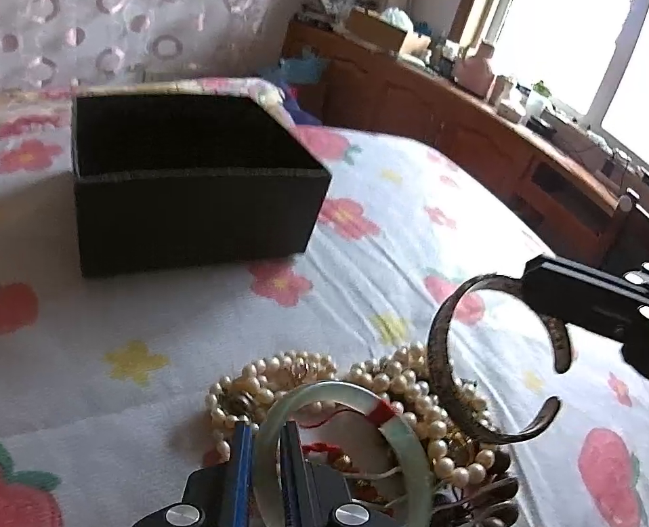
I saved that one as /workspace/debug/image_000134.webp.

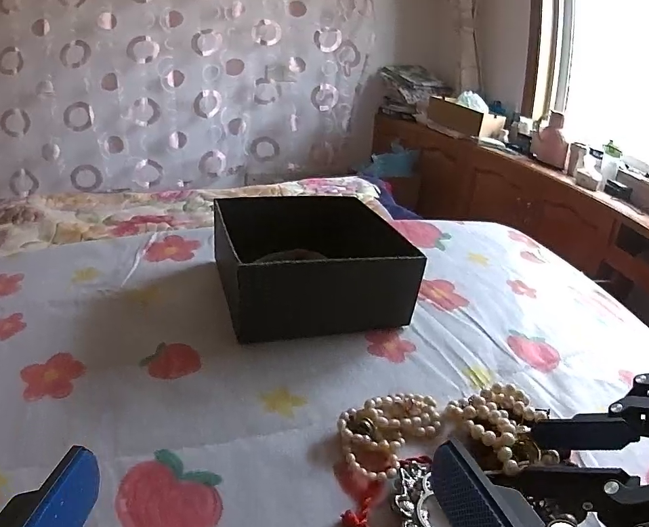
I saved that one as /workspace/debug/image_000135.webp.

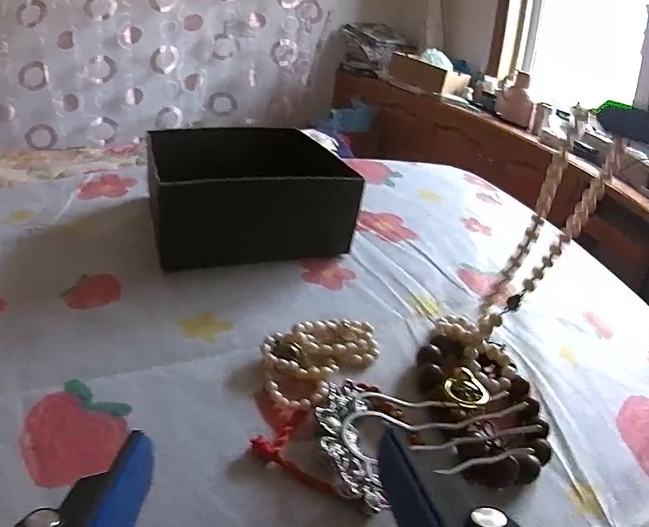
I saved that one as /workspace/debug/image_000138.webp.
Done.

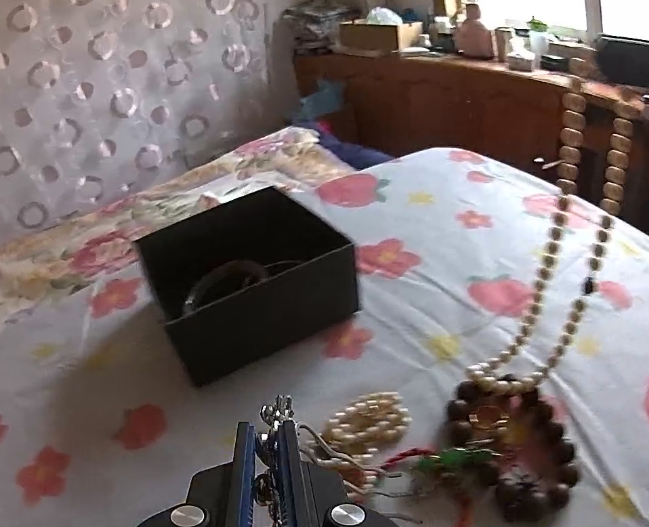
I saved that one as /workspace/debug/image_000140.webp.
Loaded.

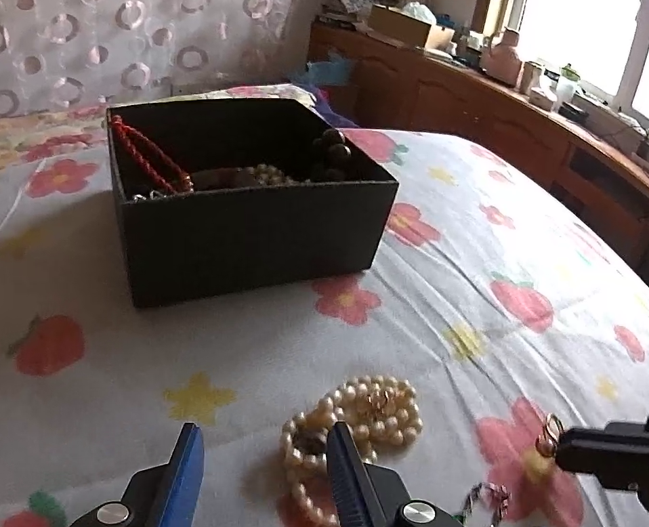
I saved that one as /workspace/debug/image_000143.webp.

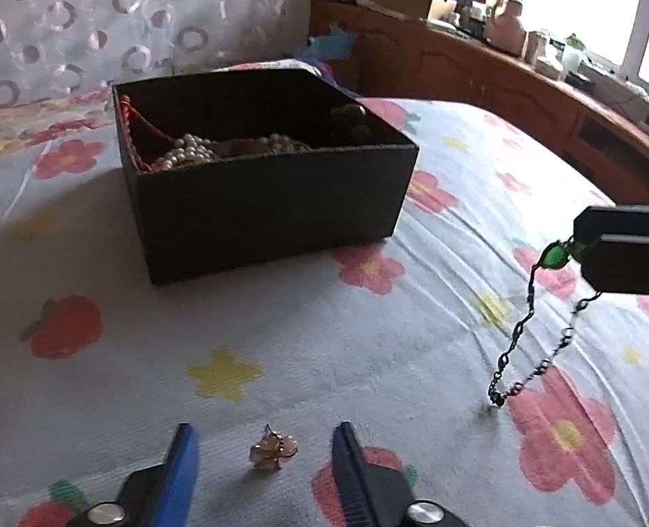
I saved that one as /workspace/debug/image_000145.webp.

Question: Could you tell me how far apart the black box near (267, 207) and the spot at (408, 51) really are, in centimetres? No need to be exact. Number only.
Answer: 173

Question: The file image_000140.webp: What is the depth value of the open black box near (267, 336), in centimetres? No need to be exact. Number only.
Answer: 26

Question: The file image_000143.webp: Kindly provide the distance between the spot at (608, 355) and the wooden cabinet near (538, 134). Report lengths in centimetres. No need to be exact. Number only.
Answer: 125

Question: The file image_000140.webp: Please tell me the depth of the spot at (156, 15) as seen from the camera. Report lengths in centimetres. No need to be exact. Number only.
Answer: 165

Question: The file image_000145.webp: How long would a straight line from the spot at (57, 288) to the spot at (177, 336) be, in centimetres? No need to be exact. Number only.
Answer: 7

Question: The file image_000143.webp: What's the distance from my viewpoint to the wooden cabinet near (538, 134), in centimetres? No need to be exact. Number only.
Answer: 123

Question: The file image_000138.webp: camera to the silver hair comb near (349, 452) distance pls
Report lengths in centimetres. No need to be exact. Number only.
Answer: 14

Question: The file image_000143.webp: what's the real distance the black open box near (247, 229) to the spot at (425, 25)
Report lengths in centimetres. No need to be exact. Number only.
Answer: 176

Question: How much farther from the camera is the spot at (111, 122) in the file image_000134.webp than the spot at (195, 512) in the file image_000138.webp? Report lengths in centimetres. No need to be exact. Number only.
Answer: 12

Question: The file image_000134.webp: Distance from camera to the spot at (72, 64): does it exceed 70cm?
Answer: yep

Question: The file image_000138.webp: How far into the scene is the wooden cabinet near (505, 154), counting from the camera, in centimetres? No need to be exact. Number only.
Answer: 144

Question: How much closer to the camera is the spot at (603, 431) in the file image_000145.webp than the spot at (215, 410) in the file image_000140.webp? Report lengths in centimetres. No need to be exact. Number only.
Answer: 8

